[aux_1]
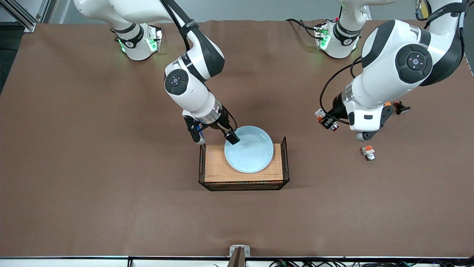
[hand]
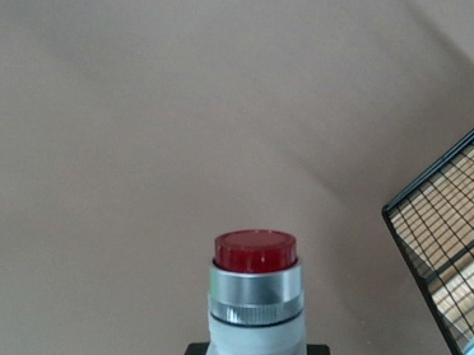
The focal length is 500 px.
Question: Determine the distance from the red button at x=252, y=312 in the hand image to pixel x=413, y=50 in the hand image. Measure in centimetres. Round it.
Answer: Around 37 centimeters.

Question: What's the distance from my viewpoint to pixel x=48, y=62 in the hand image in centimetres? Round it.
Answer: Around 47 centimeters.

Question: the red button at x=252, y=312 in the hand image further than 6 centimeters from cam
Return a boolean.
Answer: True

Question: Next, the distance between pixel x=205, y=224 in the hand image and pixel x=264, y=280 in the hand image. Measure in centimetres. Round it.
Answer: Around 37 centimeters.

